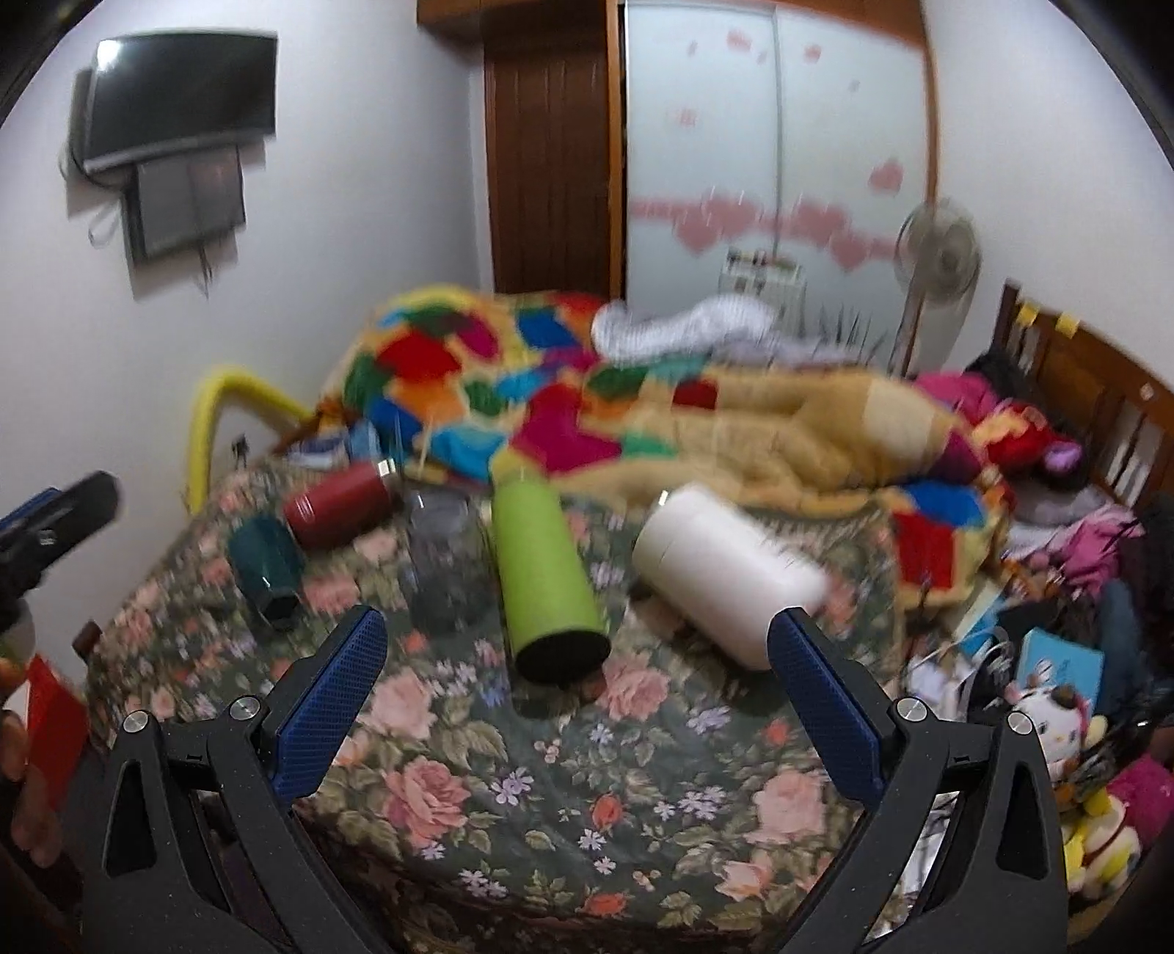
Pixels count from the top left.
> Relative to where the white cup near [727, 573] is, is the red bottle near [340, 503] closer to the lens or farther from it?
Farther.
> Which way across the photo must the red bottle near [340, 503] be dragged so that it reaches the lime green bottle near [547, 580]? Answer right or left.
Right.
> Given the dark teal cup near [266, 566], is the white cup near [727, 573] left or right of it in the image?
Right.
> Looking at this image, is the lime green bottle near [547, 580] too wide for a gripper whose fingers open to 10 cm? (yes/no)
No.
